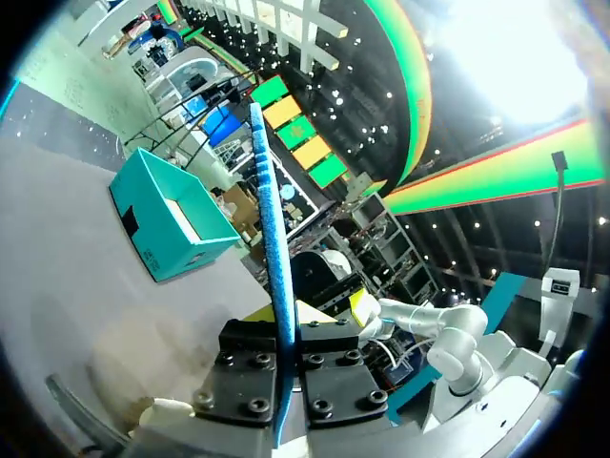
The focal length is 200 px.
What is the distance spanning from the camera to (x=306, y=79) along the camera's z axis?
206.03 inches

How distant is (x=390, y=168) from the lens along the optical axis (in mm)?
5464

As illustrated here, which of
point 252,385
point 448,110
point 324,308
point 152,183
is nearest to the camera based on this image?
point 252,385

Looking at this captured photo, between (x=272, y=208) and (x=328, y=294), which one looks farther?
(x=328, y=294)

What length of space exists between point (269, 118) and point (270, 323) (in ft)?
22.64

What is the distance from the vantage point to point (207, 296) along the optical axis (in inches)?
20.21

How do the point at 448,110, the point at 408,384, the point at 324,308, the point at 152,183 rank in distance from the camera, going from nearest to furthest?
the point at 324,308
the point at 152,183
the point at 408,384
the point at 448,110

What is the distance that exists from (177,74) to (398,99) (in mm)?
6146

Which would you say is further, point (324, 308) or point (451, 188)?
point (451, 188)

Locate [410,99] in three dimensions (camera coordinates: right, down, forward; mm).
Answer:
(2462, -2823, 3259)

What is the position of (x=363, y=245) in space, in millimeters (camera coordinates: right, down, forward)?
(807, 213, 2400)

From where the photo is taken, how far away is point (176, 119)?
3755 mm

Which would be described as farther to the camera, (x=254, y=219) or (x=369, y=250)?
(x=254, y=219)

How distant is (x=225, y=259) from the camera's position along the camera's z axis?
0.83m

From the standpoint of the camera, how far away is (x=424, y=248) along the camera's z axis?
5775 mm

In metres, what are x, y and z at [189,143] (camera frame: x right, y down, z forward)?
(-2.558, -1.989, 3.947)

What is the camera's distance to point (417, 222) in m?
5.50

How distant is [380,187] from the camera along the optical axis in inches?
233.85

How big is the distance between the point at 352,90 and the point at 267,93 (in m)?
2.92

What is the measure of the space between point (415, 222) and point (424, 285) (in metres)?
3.86

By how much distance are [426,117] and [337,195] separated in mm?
3722

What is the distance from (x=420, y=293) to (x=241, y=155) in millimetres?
5967

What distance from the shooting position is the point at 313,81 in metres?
5.23
